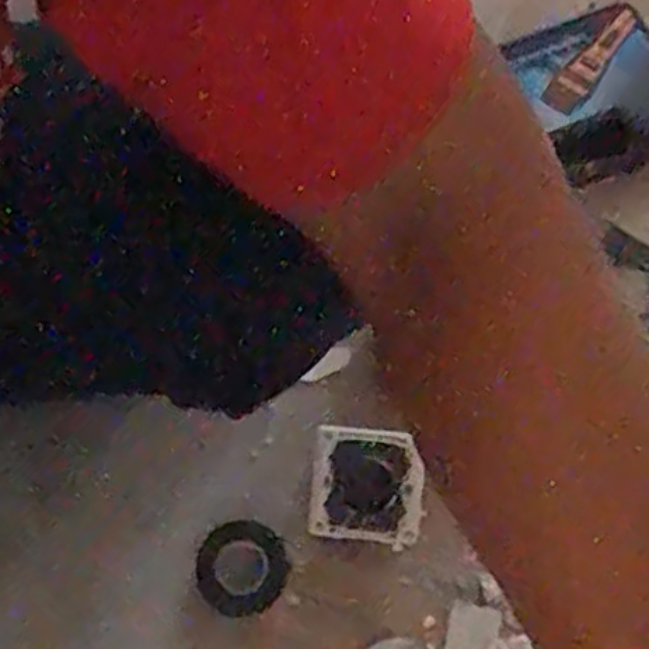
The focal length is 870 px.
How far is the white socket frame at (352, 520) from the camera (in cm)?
64.0
